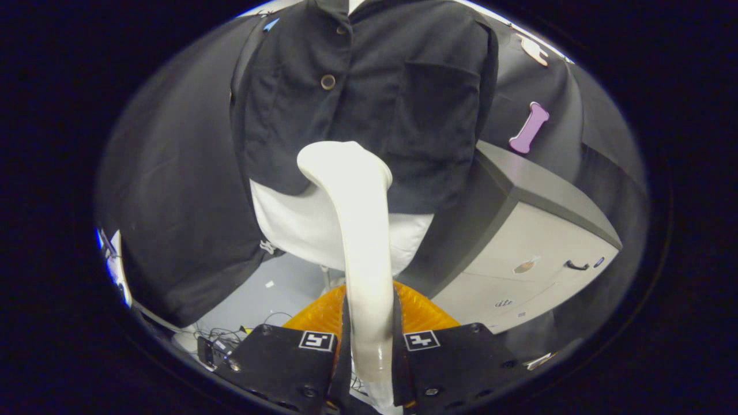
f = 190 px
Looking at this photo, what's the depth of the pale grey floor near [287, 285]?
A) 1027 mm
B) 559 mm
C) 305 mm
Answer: A) 1027 mm
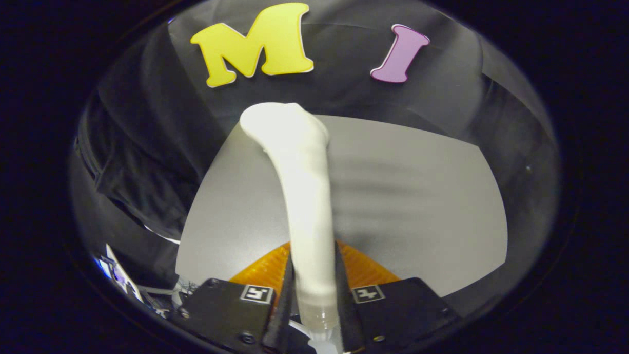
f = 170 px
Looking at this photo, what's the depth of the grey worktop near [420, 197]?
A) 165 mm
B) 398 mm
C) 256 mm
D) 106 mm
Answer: A) 165 mm
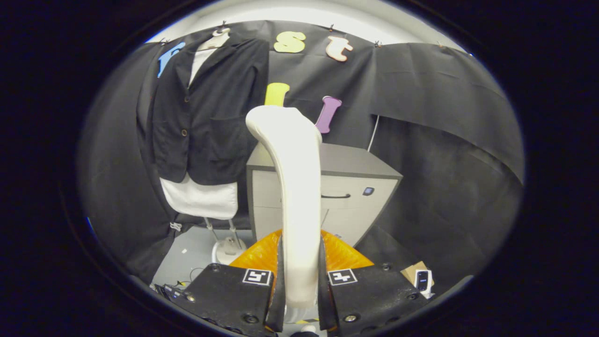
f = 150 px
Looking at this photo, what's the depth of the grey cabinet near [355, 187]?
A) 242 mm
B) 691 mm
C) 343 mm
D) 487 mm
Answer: D) 487 mm
